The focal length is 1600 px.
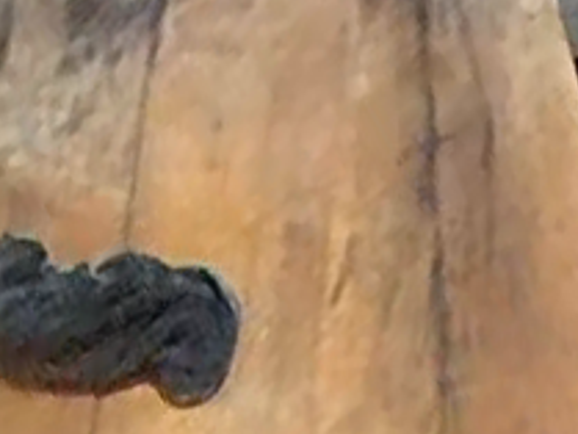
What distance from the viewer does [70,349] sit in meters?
0.926

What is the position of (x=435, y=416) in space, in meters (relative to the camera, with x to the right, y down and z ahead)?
(0.079, 0.109, 0.887)

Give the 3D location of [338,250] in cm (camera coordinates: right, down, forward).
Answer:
(3.3, 2.2, 108.0)

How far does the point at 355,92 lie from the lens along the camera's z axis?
126.6 cm

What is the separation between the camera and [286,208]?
114.4 centimetres

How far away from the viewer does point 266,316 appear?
3.307 feet

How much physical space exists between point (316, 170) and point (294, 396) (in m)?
0.298

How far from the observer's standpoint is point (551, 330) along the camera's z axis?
3.102 ft

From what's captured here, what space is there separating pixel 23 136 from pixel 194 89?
0.490 ft

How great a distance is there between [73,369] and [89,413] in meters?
0.028

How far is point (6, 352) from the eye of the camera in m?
0.914

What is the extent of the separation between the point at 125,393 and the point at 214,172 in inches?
11.35

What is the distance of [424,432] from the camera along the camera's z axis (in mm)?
872

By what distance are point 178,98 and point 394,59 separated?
0.174m

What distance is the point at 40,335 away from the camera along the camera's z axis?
0.928 m

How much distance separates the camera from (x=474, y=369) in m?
0.921

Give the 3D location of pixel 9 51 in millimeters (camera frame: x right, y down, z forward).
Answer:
(-239, -143, 1366)
